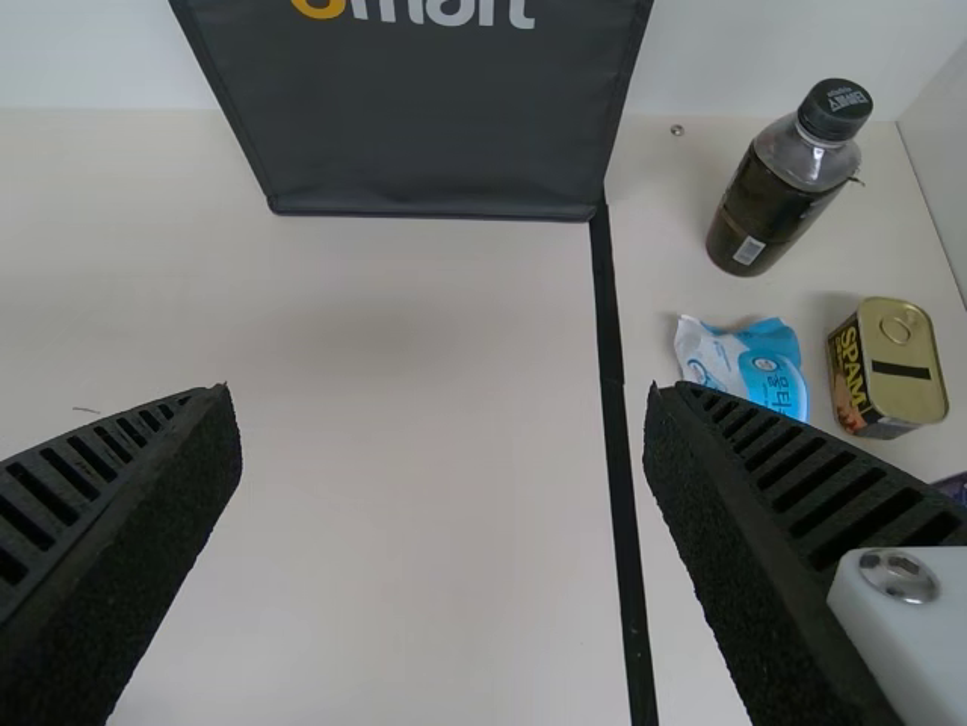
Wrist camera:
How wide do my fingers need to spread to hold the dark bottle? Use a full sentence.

For the dark bottle, the width is 74 mm.

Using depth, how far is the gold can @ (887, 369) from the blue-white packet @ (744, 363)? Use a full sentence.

The estimated distance from the blue-white packet to the gold can is 114 mm.

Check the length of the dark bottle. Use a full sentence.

Taking its longest dimension, the dark bottle measures about 170 mm.

